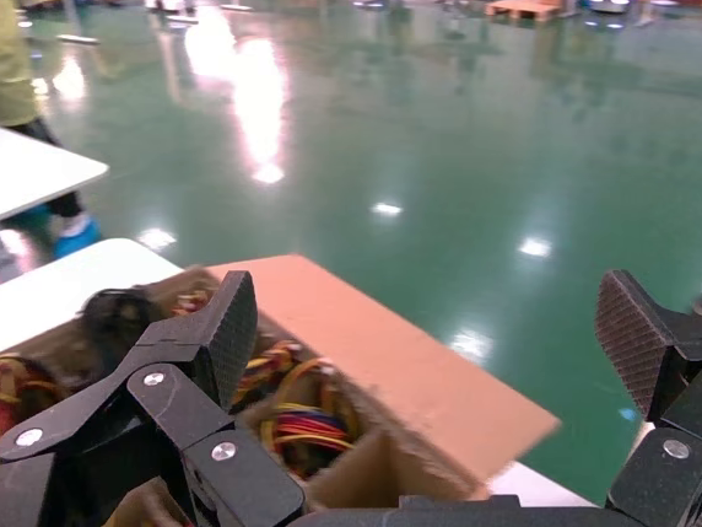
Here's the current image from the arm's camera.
Operator: Find the distance between the spot at pixel [679, 136] and the camera. Give it in centimetres. A rough figure will do. Answer in JSON.
Robot: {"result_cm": 317}
Operator: which is nearer, the spot at pixel [570, 78] or the spot at pixel [253, 122]
Answer in JSON.
Robot: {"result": "spot at pixel [253, 122]"}
Operator: Depth ordering question: the spot at pixel [41, 381] in front of the spot at pixel [405, 98] relative to the camera? Answer in JSON.
Robot: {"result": true}
Operator: distance camera the spot at pixel [437, 101]
Give it in centimetres. A rough figure will do. Answer in JSON.
Robot: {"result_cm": 370}
Operator: What's the length of the vector from the spot at pixel [47, 445] to the spot at pixel [253, 122], in centimetres? A rough figure will do. Answer in JSON.
Robot: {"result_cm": 349}
Operator: what is distance between the spot at pixel [679, 136] and the spot at pixel [41, 381]
Give it in centimetres. A rough figure will do. Answer in JSON.
Robot: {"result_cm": 365}
